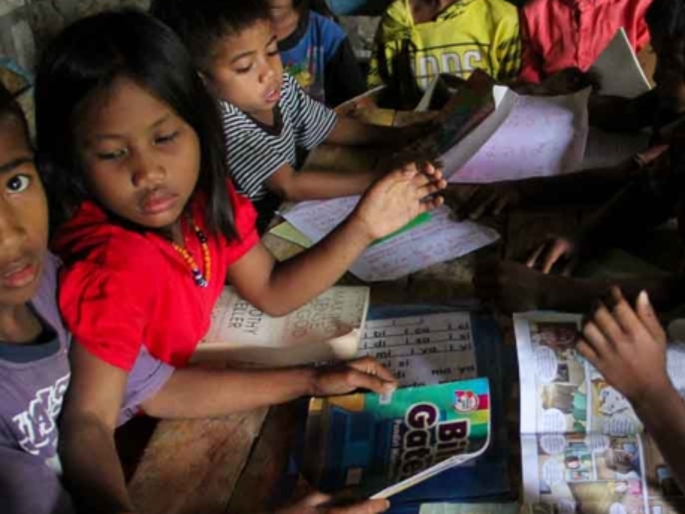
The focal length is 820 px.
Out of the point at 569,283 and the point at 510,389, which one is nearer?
the point at 510,389

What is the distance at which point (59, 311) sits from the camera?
971 millimetres

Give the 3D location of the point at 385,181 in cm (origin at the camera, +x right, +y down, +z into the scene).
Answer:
(6, -11, 115)

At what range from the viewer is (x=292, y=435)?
96 centimetres

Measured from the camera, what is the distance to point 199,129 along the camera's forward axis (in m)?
1.14

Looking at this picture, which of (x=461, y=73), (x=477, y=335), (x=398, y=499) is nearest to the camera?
(x=398, y=499)

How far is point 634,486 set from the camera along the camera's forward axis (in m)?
0.82

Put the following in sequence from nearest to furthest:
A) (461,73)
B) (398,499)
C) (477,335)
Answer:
1. (398,499)
2. (477,335)
3. (461,73)

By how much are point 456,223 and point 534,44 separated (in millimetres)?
1250

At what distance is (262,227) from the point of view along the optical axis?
1.62 metres

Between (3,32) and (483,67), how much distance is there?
178 cm

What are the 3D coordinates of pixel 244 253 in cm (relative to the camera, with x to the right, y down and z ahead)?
(-15, -1, 121)

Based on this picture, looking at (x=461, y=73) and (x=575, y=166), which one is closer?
(x=575, y=166)

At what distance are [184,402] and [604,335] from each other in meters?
0.51

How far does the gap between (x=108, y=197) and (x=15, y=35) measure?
2.30m

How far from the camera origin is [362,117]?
1838mm

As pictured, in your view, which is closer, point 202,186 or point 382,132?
point 202,186

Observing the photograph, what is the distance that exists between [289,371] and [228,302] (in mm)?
244

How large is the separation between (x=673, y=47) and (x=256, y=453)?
1076mm

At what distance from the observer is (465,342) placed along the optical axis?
1.04 metres

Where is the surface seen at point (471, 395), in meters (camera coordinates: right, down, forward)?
(0.14, 0.16, 0.91)

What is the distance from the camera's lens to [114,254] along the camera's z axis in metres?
1.05

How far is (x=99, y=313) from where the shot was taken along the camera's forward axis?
3.21 ft
